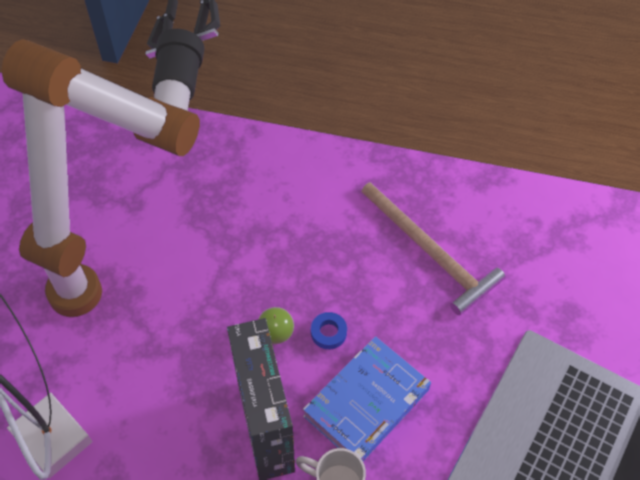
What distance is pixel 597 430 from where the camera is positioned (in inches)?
51.99

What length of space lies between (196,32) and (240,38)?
53.16 inches

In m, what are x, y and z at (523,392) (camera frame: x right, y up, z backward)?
(0.330, -0.247, -1.355)

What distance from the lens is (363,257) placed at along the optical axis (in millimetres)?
1503

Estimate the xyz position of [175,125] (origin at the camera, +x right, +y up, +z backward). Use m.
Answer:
(-0.214, 0.170, -1.240)

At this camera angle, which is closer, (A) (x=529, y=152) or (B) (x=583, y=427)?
(B) (x=583, y=427)

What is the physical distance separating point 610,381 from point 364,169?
1.926 feet

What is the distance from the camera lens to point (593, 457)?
1297mm

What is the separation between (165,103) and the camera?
126.7cm

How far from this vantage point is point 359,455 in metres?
1.275

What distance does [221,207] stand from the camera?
1.559 metres

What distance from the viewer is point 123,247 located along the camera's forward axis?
59.48 inches

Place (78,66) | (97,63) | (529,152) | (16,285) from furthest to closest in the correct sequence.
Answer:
(97,63)
(529,152)
(16,285)
(78,66)

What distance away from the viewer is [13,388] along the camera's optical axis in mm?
1161

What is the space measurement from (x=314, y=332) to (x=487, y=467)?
1.148 feet

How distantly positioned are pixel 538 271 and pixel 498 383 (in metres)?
0.239

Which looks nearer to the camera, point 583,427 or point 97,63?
point 583,427

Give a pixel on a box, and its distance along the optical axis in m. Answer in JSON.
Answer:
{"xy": [262, 399], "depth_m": 1.139}
